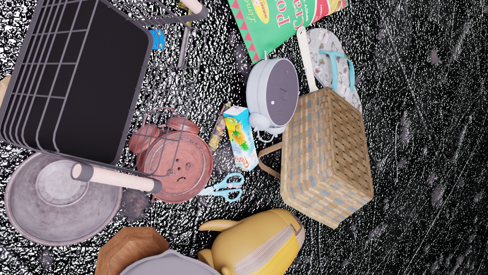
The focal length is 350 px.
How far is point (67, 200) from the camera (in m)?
0.473
